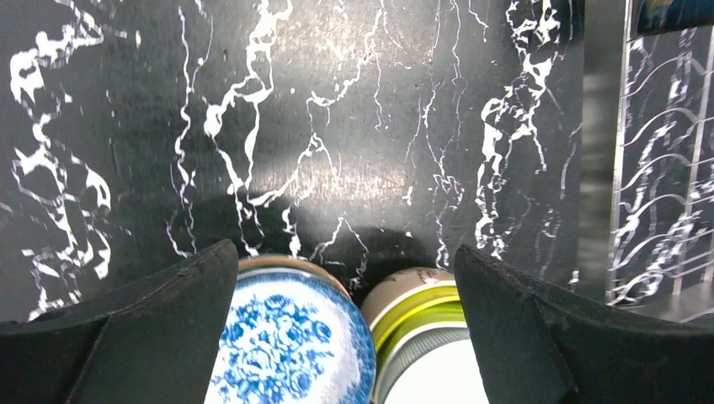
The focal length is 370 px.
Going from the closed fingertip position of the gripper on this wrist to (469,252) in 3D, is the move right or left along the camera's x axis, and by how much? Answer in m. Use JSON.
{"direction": "right", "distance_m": 0.045}

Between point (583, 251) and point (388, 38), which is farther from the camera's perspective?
point (583, 251)

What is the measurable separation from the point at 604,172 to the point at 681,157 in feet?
0.64

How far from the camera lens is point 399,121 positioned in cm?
28.2

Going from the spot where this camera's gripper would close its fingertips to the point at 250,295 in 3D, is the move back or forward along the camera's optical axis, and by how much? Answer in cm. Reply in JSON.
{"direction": "forward", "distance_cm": 8.3}

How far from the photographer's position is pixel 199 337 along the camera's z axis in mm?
111

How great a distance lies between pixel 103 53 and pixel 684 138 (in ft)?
1.68

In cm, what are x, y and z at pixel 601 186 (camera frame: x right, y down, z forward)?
(18.6, -1.4, 26.6)

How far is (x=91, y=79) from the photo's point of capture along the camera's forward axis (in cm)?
22.2

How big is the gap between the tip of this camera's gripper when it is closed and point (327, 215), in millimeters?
143

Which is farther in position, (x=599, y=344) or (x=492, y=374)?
(x=492, y=374)

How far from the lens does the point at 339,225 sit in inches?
11.65

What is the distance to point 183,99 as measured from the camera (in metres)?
0.24

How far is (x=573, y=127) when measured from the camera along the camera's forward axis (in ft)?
1.07

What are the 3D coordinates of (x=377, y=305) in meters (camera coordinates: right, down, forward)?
(0.020, 0.072, 0.261)

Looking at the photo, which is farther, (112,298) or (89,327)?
(112,298)

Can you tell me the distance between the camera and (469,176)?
1.028 feet

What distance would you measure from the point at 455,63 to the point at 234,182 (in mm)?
189

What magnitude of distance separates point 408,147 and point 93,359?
255 mm

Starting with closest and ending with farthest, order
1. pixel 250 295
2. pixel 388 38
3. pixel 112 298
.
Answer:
pixel 112 298, pixel 250 295, pixel 388 38

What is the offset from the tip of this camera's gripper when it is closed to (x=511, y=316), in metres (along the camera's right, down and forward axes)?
(0.045, 0.012, -0.053)

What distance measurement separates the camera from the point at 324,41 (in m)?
0.25

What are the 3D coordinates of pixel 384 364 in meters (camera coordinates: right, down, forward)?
(0.021, 0.100, 0.228)

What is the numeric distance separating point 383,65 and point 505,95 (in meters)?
0.11

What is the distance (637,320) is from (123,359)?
0.10m

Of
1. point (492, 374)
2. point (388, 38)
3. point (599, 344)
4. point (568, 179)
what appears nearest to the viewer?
point (599, 344)

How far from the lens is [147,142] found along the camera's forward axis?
24.1 centimetres
